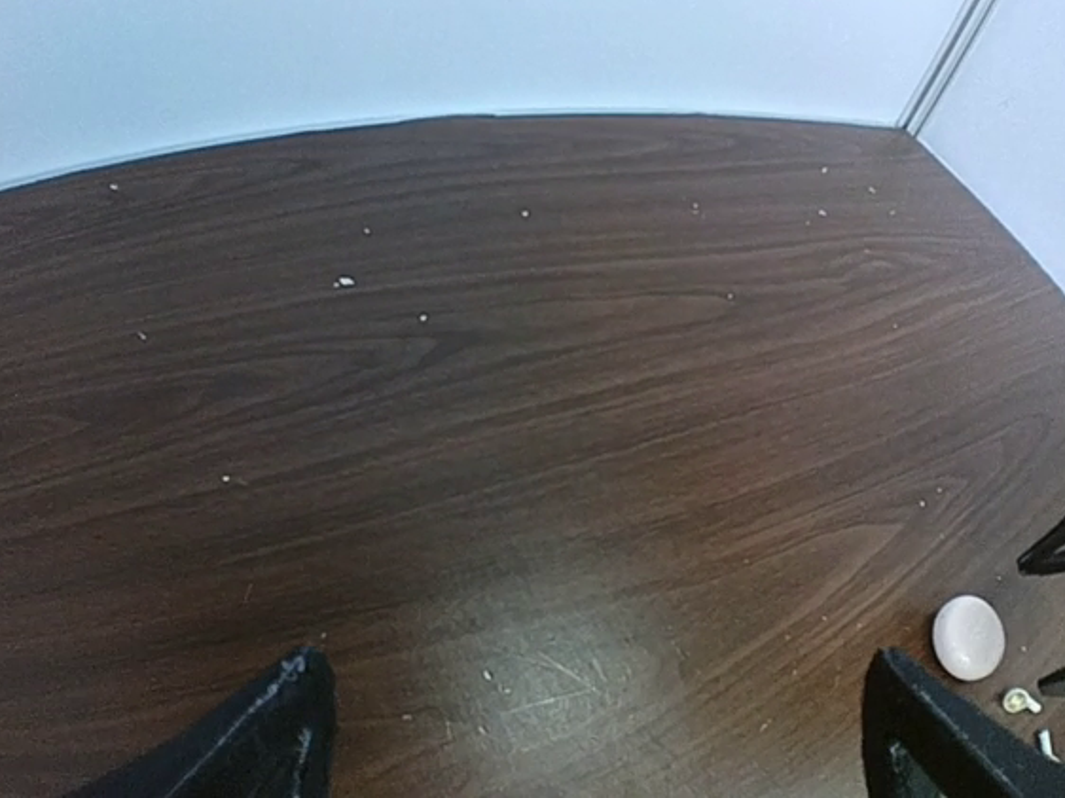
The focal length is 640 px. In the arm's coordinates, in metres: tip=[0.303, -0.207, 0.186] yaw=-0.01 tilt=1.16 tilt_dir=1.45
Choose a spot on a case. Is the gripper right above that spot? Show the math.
Case: at (967, 635)
Going straight down, the gripper lands at: (495, 772)
Error right in the picture ~ 0.247 m
Error up in the picture ~ 0.057 m
Picture right, in the arm's axes = (cos(yaw), sin(yaw)) = (cos(-0.01), sin(-0.01)) = (1.000, -0.010)
Picture up, in the arm's axes = (-sin(yaw), cos(yaw)) = (0.010, 1.000)
Move = error right * picture right + error up * picture up = 0.247 * (1.000, -0.010) + 0.057 * (0.010, 1.000) = (0.248, 0.055) m
New position = tip + move = (0.303, -0.207) + (0.248, 0.055) = (0.551, -0.152) m
Distance to move = sqrt(0.248**2 + 0.055**2) = 0.254 m
Lined up (within 0.02 m)? 0.254 >= 0.02, so no
